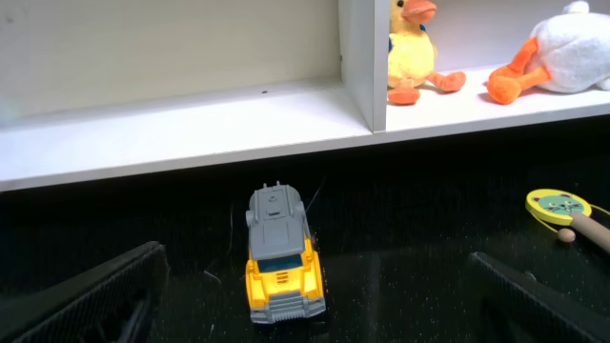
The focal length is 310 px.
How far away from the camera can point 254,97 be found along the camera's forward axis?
0.420 m

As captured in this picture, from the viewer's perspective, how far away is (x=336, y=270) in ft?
0.933

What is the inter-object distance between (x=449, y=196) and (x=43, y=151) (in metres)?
0.465

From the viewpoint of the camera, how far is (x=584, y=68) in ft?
0.963

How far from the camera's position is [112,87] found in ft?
1.489

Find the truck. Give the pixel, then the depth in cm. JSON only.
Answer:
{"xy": [279, 254], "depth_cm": 22.1}

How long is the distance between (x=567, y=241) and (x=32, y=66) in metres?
0.673

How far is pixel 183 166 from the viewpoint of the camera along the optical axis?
30.3cm

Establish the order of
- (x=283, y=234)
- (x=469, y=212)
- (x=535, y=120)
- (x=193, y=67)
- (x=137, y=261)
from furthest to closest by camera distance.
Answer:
(x=193, y=67) → (x=469, y=212) → (x=535, y=120) → (x=283, y=234) → (x=137, y=261)

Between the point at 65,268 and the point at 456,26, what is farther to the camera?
the point at 456,26

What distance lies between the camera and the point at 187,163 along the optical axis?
0.302 metres

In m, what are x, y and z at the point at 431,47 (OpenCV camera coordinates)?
(0.149, -0.140, 0.344)

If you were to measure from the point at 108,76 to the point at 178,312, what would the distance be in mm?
362

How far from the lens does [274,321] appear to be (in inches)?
8.82

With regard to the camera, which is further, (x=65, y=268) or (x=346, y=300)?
(x=65, y=268)

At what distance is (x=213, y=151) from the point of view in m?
0.303

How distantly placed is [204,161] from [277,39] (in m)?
0.231

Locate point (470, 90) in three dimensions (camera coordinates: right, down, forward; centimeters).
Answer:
(19.4, -9.2, 34.7)
